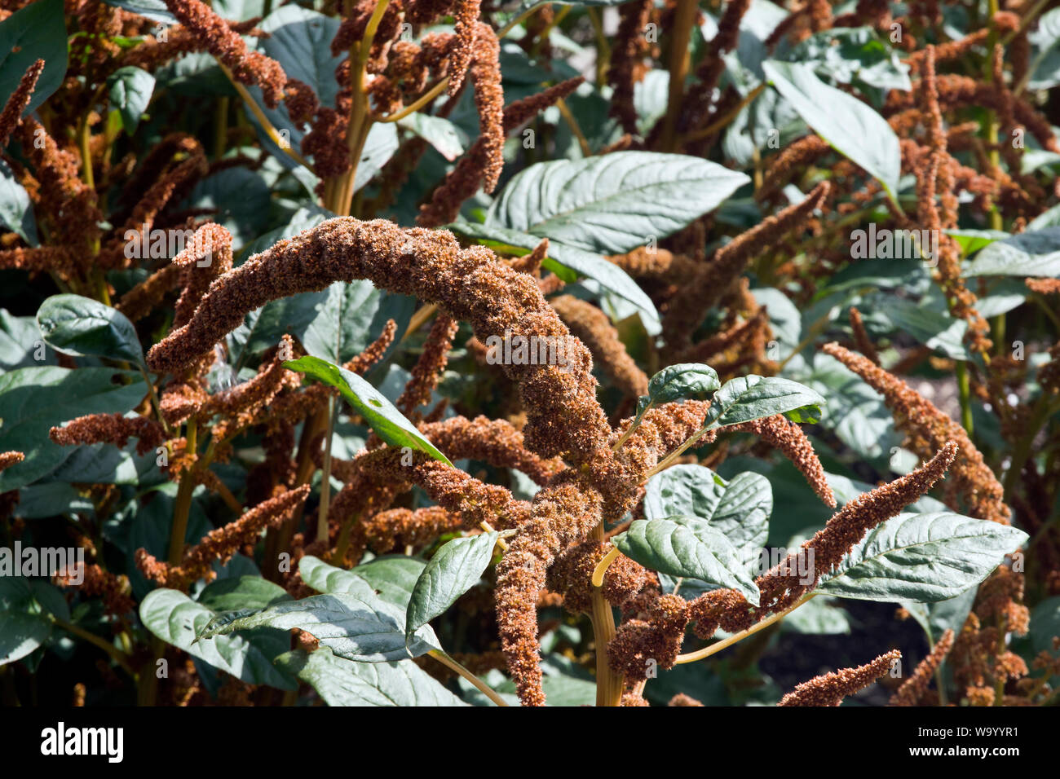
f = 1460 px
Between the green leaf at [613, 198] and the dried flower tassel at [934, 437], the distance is 8.8 in.
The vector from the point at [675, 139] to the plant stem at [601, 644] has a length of 19.4 in.
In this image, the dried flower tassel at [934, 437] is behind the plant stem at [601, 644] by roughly 4.8 in.
